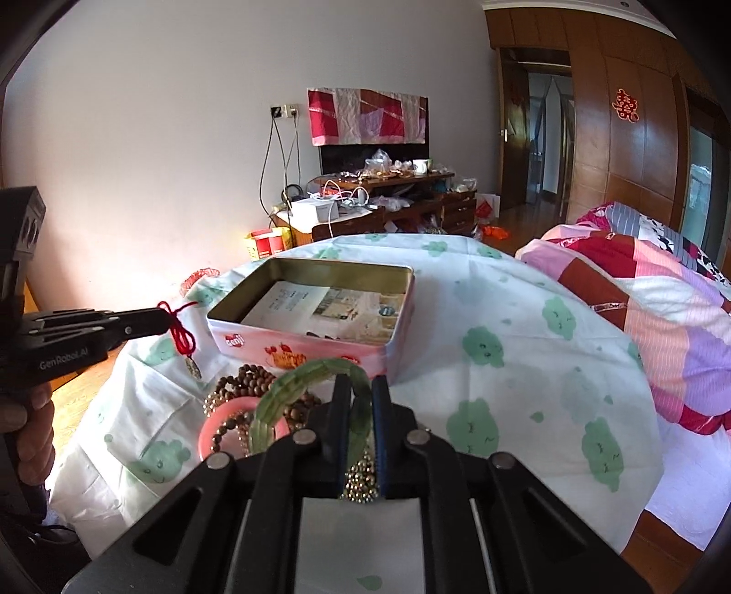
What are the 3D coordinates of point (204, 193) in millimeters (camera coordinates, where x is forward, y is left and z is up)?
(1261, 823, 638)

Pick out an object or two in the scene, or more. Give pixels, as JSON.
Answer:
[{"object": "green bangle", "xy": [315, 389]}, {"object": "small pendant", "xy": [192, 367]}]

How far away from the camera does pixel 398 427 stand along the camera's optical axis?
8.6 centimetres

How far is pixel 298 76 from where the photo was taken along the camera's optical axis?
1.184 metres

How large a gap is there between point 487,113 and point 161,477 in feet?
10.737

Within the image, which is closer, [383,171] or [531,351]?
[531,351]

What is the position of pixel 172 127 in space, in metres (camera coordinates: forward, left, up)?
(0.969, 0.950, 0.945)

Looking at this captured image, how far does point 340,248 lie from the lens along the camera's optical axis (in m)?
0.468

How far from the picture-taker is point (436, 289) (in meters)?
0.361

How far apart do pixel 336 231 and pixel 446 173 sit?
91.1cm

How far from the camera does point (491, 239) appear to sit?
206.6cm

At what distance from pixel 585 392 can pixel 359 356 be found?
8.51 inches

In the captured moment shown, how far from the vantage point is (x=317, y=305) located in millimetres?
345

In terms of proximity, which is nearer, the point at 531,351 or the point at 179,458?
the point at 179,458

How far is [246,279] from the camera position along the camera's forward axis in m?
0.326

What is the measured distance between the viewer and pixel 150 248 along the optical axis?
3.939 feet

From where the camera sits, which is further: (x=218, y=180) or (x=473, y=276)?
(x=218, y=180)

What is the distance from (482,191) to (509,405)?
2951 millimetres
